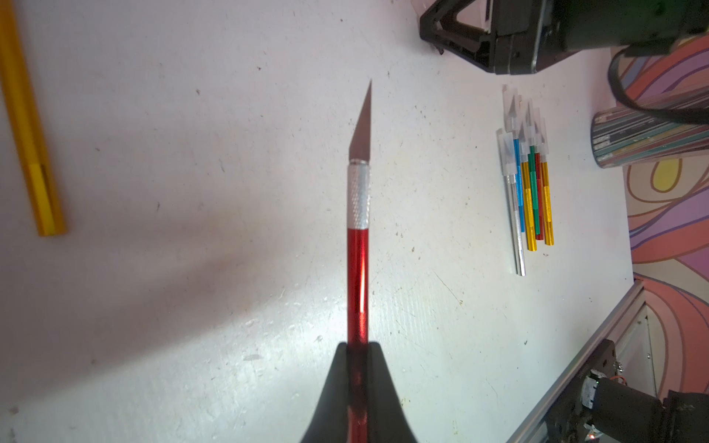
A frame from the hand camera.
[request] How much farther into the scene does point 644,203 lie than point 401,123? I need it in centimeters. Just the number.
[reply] 26.8
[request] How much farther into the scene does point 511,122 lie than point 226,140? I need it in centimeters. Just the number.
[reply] 12.5
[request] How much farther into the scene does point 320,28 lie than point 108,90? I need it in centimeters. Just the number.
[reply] 5.1
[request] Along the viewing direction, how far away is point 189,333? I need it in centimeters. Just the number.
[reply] 12.3
